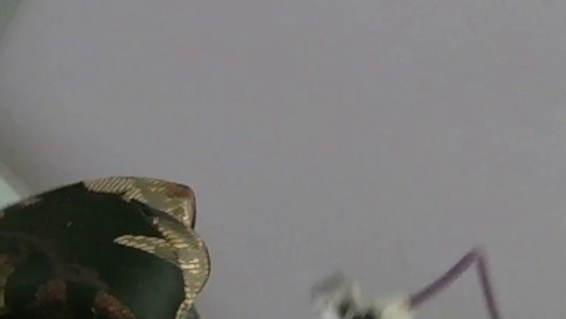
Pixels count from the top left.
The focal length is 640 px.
[request] depth from camera for the spot at pixel (143, 236)
[reply] around 11.5 cm
[request] So how far away from us is the spot at pixel (8, 114) in this picture?
[reply] around 88.4 cm
[request] Estimate the true distance between the spot at pixel (559, 33) and the spot at pixel (85, 42).
[reply] around 53.0 cm
[request] Estimate the distance between the camera and the spot at pixel (449, 25).
[reply] around 69.0 cm
[request] How much distance separates the camera from the spot at pixel (101, 128)?
[reply] around 84.6 cm
[request] how far is it the spot at pixel (190, 52) to the spot at pixel (449, 25)
[reply] around 28.7 cm
[request] The spot at pixel (559, 33) and the spot at pixel (190, 52): which is further from the camera?
[reply] the spot at pixel (190, 52)
